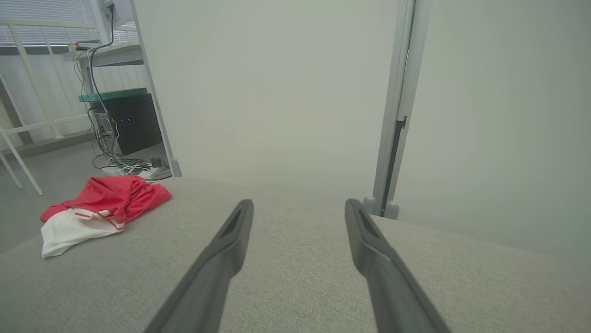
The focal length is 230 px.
what is distance between the point at (425, 124) and the point at (296, 65)
A) 18 centimeters B) 12 centimeters C) 27 centimeters D) 40 centimeters
Answer: D)
What depth does the camera see the point at (296, 65) at?
A) 141 centimeters B) 68 centimeters
Answer: B)
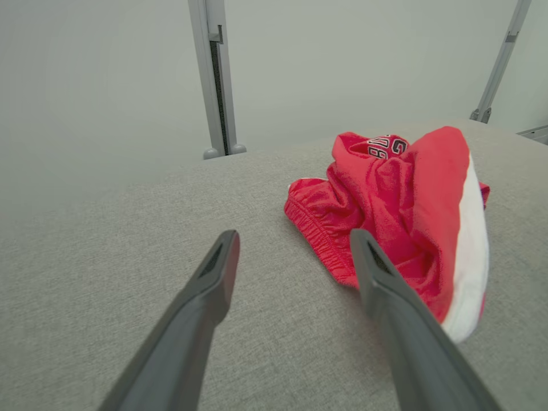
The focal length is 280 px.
what is distance between the point at (522, 128) and the point at (502, 105)
A) 23 centimeters B) 5 centimeters C) 14 centimeters D) 8 centimeters
Answer: A)
What depth does the camera see the point at (522, 128) at?
A) 114 centimeters B) 173 centimeters
Answer: A)
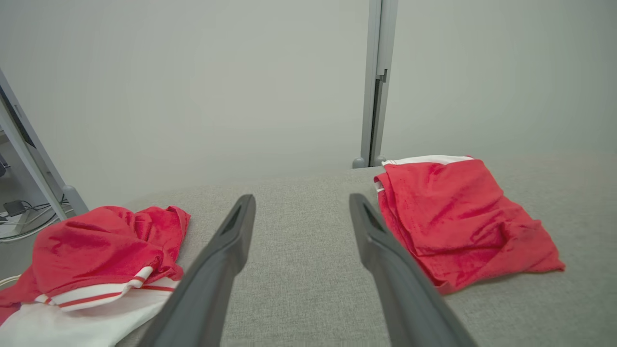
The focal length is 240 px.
what is distance between the point at (292, 190) and the point at (413, 212)
A) 20 centimeters B) 32 centimeters
Answer: A)
What depth does the camera see the point at (78, 96) at?
A) 61 centimeters B) 89 centimeters C) 132 centimeters D) 41 centimeters
Answer: A)
